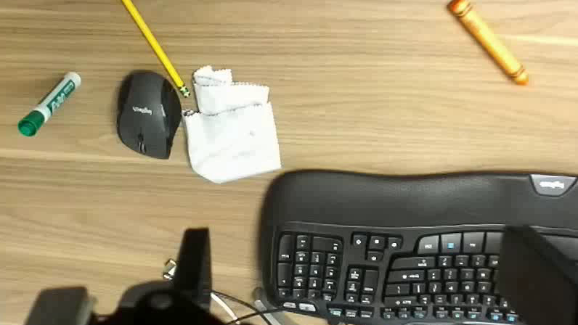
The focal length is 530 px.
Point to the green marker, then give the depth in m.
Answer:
[49, 103], 0.508 m

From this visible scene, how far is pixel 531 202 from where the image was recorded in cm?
58.7

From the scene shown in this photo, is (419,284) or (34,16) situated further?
(419,284)

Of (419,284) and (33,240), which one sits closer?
(419,284)

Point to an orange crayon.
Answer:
(487, 40)

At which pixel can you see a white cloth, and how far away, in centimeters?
(234, 129), 59.1 centimeters

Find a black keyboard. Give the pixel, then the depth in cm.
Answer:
(407, 202), 59.7 cm

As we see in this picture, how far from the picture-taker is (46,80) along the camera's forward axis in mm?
576

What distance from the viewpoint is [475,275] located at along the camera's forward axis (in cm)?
62.0

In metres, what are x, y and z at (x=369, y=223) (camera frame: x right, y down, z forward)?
(0.090, 0.070, 0.602)

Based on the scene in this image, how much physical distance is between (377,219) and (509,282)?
17.52 inches

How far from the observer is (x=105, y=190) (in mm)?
656

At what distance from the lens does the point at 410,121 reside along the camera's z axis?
0.580 metres

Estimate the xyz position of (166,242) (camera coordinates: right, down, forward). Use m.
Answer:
(-0.163, 0.107, 0.695)

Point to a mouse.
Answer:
(148, 114)

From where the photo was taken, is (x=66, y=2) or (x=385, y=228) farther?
(x=385, y=228)

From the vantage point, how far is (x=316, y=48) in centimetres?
54.5

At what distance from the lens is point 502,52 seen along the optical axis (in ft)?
1.723

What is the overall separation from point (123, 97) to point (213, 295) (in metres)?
0.314

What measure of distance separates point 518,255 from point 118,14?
0.480m

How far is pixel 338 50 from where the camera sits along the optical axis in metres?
0.545

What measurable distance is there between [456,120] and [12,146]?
51.1cm
